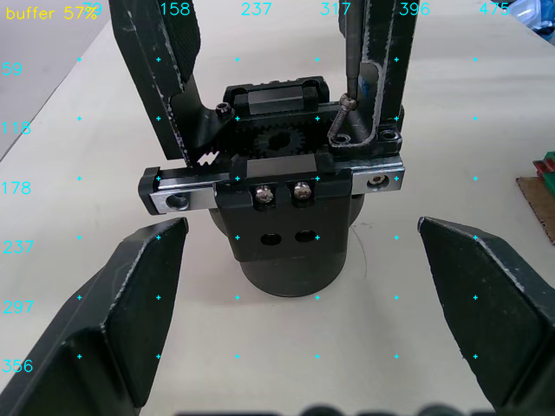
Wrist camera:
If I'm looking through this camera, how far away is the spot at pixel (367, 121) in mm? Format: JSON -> {"answer_mm": 94}
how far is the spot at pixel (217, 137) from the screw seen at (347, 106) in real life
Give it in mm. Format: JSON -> {"answer_mm": 40}
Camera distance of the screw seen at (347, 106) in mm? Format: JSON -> {"answer_mm": 99}
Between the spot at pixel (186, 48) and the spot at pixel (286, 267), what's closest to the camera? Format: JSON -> {"answer": "spot at pixel (186, 48)"}
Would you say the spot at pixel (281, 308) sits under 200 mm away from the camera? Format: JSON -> {"answer": true}
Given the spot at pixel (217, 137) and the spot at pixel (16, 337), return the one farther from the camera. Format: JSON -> {"answer": "spot at pixel (16, 337)"}
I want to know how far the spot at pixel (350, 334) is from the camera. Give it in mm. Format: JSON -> {"answer_mm": 123}
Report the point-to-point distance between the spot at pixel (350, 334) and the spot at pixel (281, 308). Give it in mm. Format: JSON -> {"answer_mm": 28}
